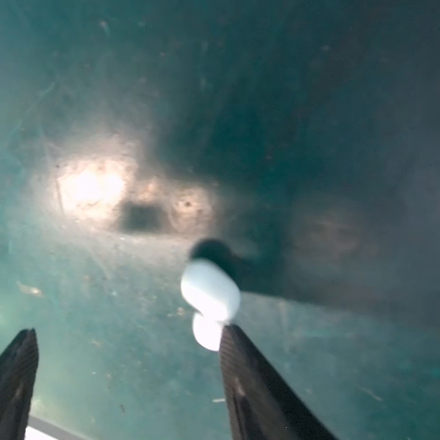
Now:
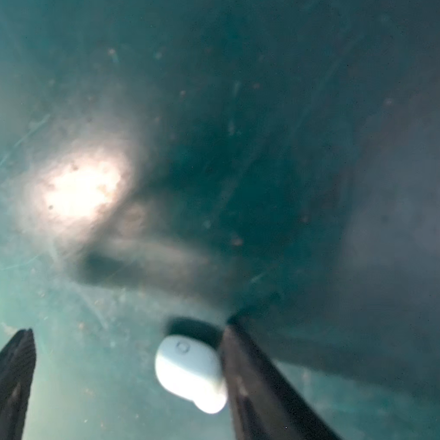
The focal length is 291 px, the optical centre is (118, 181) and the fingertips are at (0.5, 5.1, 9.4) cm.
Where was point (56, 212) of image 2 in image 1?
[62, 171]
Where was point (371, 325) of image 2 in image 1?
[333, 251]
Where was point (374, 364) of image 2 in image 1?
[340, 289]
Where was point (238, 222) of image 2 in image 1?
[215, 165]
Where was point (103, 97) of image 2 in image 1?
[98, 64]
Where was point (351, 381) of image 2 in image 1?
[321, 307]
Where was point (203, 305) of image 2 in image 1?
[191, 246]
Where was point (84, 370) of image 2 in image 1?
[91, 321]
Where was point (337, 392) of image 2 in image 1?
[309, 319]
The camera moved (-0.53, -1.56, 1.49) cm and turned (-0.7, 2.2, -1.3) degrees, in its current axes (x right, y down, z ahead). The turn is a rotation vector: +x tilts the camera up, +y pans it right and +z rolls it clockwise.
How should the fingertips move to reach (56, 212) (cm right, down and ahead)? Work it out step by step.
In image 1: (62, 171)
Lens distortion: small
Without the rotation = (62, 171) rotated by (0.7, -2.2, 1.3) degrees = (51, 166)
Parallax in y = 166 - 212 = -46 px
Pixels from centre = 166 - 181 = -15 px
Depth = (focal length × move down - pixels from centre × move ahead) / parallax = (291 × (-1.56) - (-15) × 1.49) / (-46) = (-453.96 - (-22.35)) / (-46) = -431.61 / (-46) = 9.4 cm
Right of the camera = (x - centre x) × depth / focal length = (56 - 118) × 9.4 / 291 = -2.0 cm
Down from the camera = (y - centre y) × depth / focal length = (212 - 181) × 9.4 / 291 = 1.0 cm
From the fingertips = (right, down, depth) - fingertips = (-2.0, 1.0, 9.4) - (0.5, 5.1, 9.4) = (-2.5, -4.1, 0.0) cm
Between the fingers? no
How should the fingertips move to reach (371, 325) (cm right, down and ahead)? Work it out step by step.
In image 1: (333, 251)
Lens distortion: small
Without the rotation = (333, 251) rotated by (0.7, -2.2, 1.3) degrees = (314, 250)
Parallax in y = 250 - 325 = -75 px
Pixels from centre = 250 - 181 = 69 px
Depth = (focal length × move down - pixels from centre × move ahead) / parallax = (291 × (-1.56) - 69 × 1.49) / (-75) = (-453.96 - 102.81) / (-75) = -556.77 / (-75) = 7.4 cm
Right of the camera ≈ 6.5 cm
Down from the camera ≈ 3.5 cm
From the fingertips = (right, down, depth) - fingertips = (6.5, 3.5, 7.4) - (0.5, 5.1, 9.4) = (6.0, -1.6, -2.0) cm
Between the fingers? no
